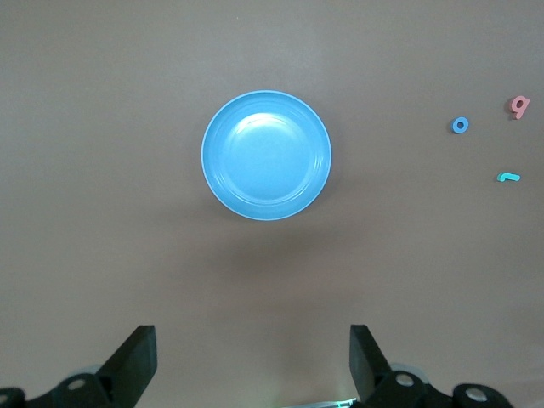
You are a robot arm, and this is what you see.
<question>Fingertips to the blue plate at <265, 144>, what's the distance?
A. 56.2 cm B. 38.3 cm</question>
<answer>B.</answer>
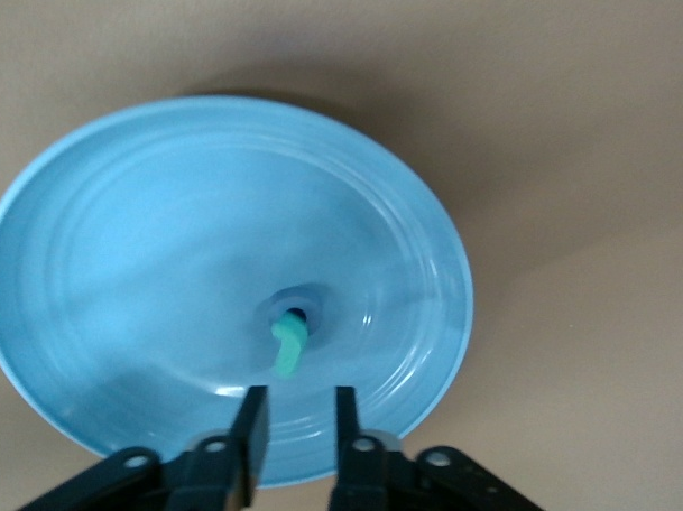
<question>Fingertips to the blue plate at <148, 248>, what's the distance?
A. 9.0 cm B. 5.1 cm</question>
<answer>A.</answer>
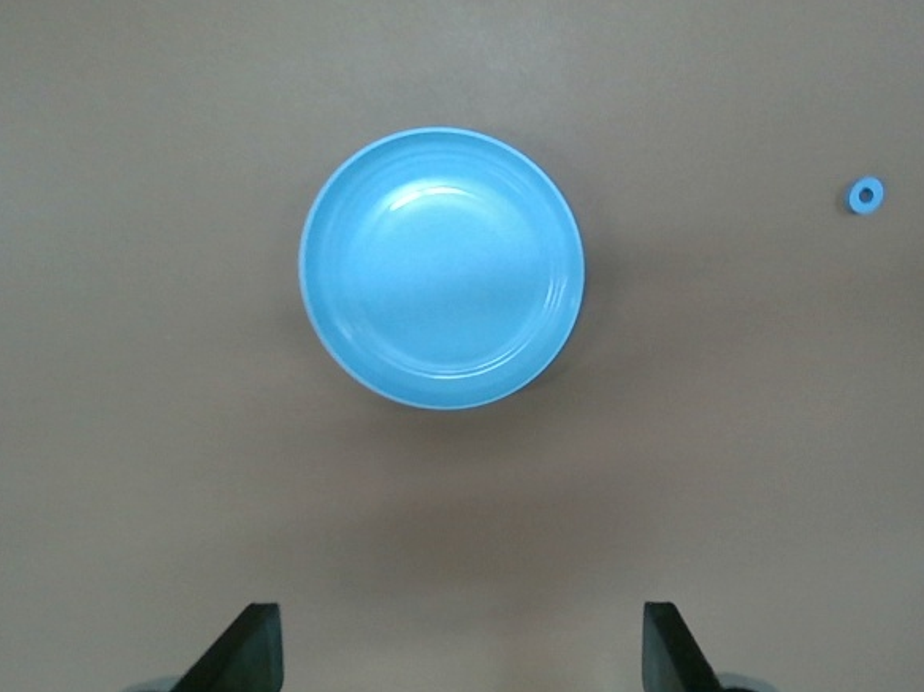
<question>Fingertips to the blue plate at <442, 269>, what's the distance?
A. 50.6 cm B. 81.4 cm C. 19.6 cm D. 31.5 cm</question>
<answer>D.</answer>
